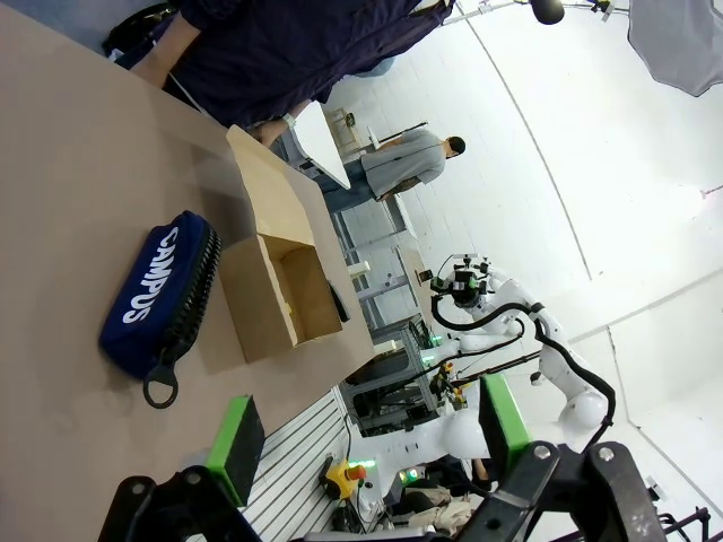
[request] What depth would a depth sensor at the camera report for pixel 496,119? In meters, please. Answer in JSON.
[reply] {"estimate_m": 3.95}
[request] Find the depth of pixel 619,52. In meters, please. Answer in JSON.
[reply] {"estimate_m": 3.44}
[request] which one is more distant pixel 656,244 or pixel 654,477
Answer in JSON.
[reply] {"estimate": "pixel 656,244"}
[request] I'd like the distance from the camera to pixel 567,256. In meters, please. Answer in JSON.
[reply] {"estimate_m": 3.81}
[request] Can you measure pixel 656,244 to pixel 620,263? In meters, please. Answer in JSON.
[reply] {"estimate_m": 0.47}
